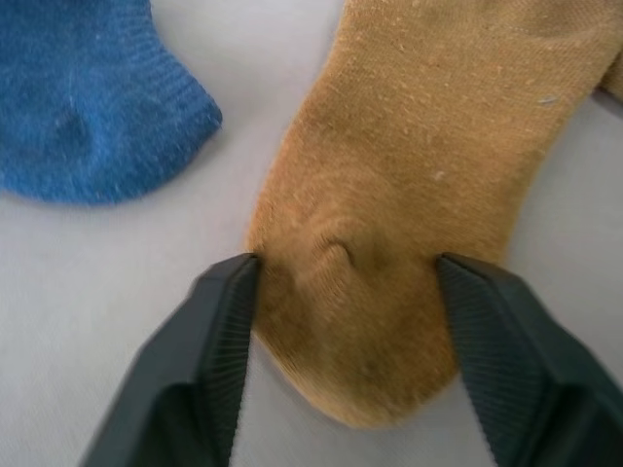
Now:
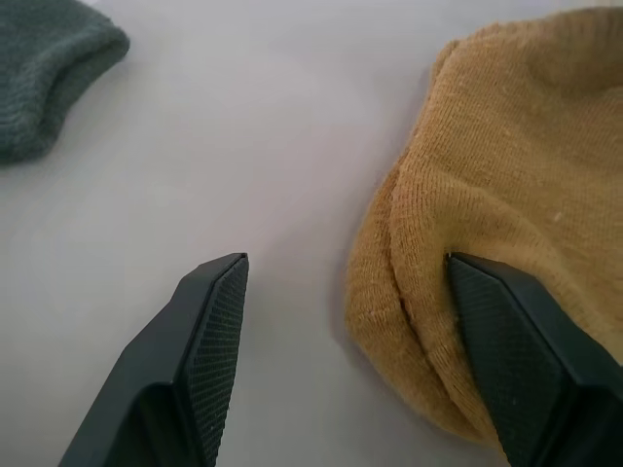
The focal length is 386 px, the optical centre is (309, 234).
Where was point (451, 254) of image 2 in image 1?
on the gripper
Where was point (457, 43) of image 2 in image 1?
out of view
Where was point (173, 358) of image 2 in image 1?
on the gripper
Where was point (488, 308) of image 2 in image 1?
on the gripper
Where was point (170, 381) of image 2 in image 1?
on the gripper
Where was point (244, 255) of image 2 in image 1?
on the gripper
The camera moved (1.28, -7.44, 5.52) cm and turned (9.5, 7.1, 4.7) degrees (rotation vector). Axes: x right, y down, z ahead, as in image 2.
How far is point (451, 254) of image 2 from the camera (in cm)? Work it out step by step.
Match in image 1: it moves with the camera, so can't triangulate
Depth ≈ 9.9 cm
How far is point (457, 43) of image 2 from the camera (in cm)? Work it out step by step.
Match in image 1: out of view, so can't triangulate
Depth ≈ 13.6 cm
